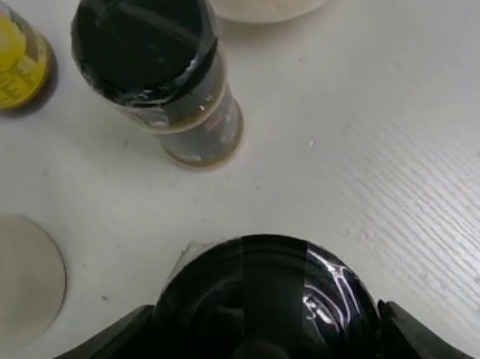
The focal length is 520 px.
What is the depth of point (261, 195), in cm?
24.3
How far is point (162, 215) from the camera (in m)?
0.24
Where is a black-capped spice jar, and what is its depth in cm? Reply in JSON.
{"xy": [145, 44], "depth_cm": 13.9}
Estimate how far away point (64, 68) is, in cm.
24.4
